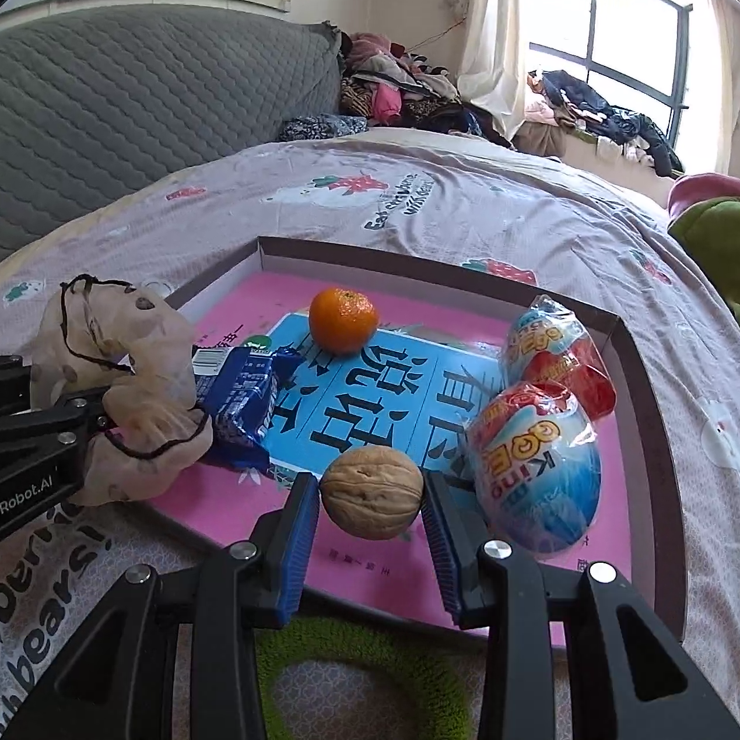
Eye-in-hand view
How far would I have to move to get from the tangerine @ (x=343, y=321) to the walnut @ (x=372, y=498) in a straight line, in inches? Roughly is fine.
5 in
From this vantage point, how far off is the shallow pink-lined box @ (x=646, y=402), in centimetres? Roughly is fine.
16 cm
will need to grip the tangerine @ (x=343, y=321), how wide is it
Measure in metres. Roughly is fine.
0.04 m
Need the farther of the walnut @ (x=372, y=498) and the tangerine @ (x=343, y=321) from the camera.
the tangerine
